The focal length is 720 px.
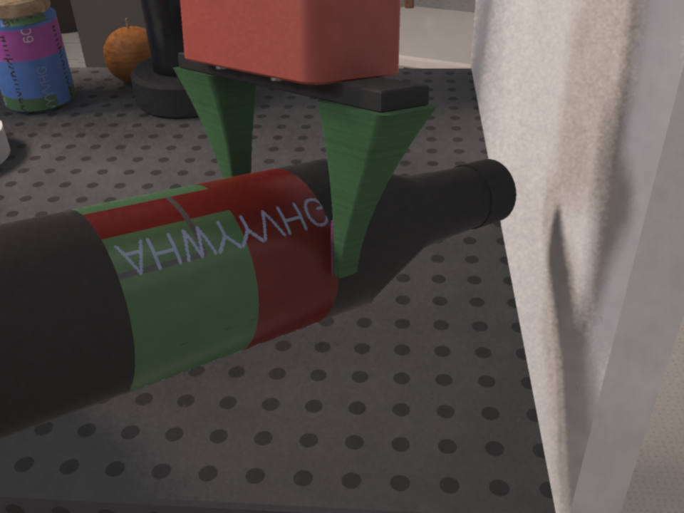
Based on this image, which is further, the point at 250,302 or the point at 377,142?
the point at 250,302

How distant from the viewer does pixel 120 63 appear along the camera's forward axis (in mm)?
728

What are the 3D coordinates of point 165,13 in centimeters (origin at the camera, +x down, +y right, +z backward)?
(-21.8, -15.9, -64.3)

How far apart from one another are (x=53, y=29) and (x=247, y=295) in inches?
21.96

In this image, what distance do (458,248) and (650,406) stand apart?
0.24 metres

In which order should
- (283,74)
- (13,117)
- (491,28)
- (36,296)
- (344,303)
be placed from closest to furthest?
1. (36,296)
2. (283,74)
3. (344,303)
4. (491,28)
5. (13,117)

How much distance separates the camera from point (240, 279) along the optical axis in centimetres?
22.2

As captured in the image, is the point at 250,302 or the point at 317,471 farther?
the point at 317,471

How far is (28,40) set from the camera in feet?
2.15

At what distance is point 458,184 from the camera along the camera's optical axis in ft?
1.00

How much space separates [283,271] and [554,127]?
176 millimetres

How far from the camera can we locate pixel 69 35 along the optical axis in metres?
3.47

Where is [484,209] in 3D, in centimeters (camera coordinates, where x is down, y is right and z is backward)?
(-2.1, 6.3, -31.5)

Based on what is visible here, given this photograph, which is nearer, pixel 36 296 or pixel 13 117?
pixel 36 296

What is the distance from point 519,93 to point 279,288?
10.95 inches

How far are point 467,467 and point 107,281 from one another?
0.695 feet

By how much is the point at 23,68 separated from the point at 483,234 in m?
0.46

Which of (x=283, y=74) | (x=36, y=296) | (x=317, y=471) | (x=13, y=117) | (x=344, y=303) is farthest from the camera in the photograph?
(x=13, y=117)

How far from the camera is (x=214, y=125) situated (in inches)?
10.91

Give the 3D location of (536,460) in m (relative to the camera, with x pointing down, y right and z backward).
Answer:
(0.098, 0.094, -0.344)

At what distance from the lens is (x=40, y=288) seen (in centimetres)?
18.9

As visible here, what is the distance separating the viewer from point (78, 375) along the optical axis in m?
0.20

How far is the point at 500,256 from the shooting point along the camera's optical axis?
483 millimetres
